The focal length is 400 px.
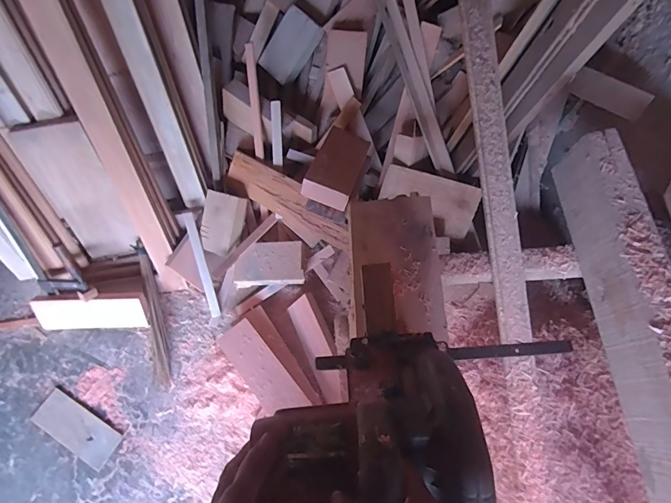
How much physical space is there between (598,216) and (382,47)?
0.878 metres

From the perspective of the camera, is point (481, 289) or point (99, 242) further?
point (99, 242)

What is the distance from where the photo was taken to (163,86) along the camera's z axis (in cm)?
108.1

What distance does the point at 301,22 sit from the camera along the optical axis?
4.203ft

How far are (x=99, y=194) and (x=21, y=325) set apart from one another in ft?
1.771

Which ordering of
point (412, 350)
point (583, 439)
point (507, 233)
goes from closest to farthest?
point (412, 350) → point (507, 233) → point (583, 439)

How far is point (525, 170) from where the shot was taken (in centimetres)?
125.7

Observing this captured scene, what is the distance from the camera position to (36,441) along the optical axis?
1177 millimetres

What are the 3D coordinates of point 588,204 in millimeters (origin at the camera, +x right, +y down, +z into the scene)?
(454, -83, 739)

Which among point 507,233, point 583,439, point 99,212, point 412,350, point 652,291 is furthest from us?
point 99,212

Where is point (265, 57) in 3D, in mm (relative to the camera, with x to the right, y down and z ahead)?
(-233, -642, 1348)

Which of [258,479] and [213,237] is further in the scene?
[213,237]

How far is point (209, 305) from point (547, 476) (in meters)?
1.000

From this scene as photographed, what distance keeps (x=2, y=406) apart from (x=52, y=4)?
3.778 feet

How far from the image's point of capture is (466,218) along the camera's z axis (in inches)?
46.46

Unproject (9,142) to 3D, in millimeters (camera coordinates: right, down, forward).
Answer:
(-916, -305, 1115)

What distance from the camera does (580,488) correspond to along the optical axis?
34.65 inches

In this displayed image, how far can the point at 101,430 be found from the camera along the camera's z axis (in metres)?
1.197

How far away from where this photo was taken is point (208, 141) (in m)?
1.227

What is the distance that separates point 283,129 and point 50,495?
1267 millimetres

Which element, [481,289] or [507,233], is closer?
[507,233]

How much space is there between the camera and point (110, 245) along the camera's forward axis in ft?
4.252

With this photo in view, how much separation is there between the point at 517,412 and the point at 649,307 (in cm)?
28.8
